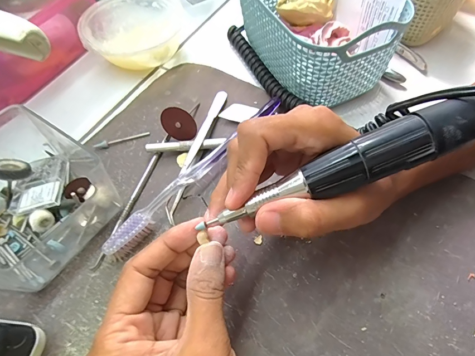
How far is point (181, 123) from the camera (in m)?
0.276
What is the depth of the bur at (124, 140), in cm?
28.2
